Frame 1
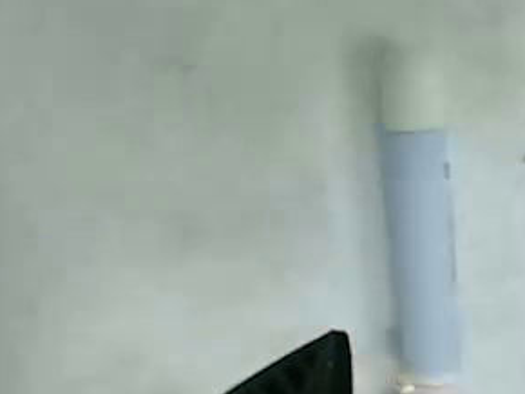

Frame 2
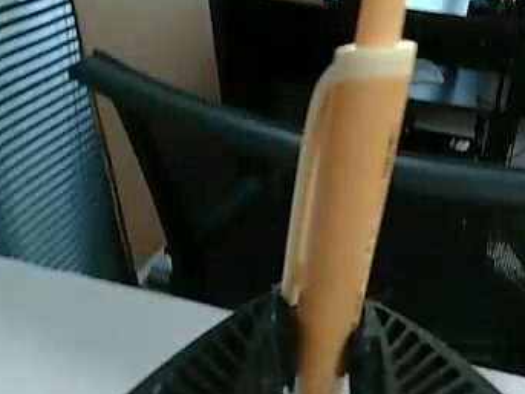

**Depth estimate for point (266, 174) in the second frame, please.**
63 centimetres.

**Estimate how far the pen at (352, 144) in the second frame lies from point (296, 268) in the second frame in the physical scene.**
3 centimetres.

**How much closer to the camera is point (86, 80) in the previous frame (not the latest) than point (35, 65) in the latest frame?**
105 centimetres.

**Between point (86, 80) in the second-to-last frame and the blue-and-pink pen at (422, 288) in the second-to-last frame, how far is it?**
8 centimetres.

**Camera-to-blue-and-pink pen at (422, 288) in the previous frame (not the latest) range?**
17 centimetres.

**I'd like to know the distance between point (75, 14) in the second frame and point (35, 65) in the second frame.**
13 centimetres.

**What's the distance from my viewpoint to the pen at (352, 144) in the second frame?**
11 centimetres.

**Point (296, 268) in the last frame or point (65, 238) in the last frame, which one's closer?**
Point (296, 268) in the last frame.

